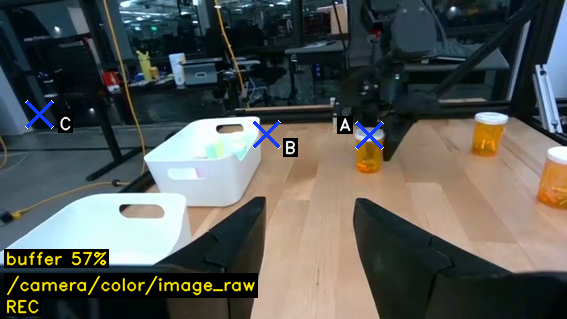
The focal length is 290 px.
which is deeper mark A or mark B mark B
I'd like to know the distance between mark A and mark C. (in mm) 4668
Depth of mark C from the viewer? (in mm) 3682
